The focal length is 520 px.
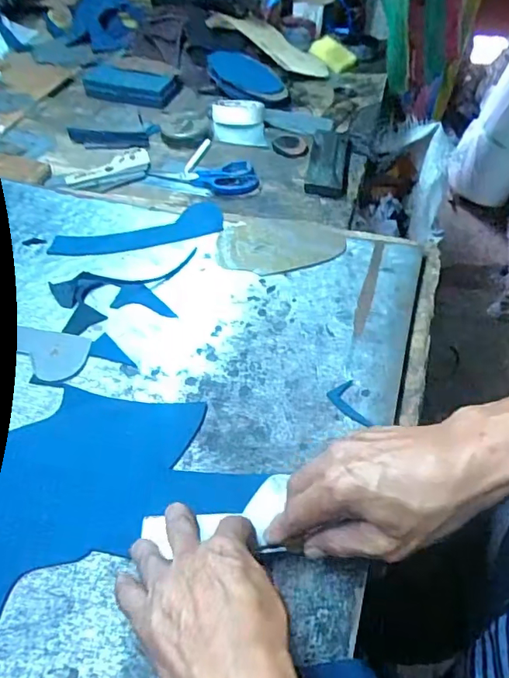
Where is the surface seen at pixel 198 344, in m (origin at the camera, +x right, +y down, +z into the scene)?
(-0.056, 0.006, 0.510)

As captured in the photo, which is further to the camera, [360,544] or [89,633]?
[89,633]

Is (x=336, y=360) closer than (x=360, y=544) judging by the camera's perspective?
No

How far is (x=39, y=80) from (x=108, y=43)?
159 millimetres

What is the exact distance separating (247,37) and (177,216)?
552mm

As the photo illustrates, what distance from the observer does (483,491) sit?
0.284 meters

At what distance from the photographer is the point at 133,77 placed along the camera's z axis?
92.7 centimetres

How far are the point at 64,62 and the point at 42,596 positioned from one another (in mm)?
967

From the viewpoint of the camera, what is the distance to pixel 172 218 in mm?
635

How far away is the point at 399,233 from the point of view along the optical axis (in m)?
1.176

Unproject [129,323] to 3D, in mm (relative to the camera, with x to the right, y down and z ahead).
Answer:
(-127, -15, 525)

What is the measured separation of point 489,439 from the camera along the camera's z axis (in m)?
0.293

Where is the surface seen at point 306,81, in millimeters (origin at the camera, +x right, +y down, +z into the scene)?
(99, -486, 974)

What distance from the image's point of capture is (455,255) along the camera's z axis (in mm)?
1987

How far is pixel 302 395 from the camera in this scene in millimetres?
466

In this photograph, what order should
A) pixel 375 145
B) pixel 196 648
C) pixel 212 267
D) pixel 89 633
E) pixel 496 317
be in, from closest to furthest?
pixel 196 648
pixel 89 633
pixel 212 267
pixel 375 145
pixel 496 317

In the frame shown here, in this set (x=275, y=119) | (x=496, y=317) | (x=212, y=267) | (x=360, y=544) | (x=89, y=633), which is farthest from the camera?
(x=496, y=317)

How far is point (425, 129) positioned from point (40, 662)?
1.109 m

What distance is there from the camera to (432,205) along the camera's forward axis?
1.064 meters

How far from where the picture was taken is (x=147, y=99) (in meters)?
0.897

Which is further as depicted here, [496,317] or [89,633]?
[496,317]

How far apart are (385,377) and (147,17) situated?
0.921 m

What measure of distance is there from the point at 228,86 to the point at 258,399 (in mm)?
684
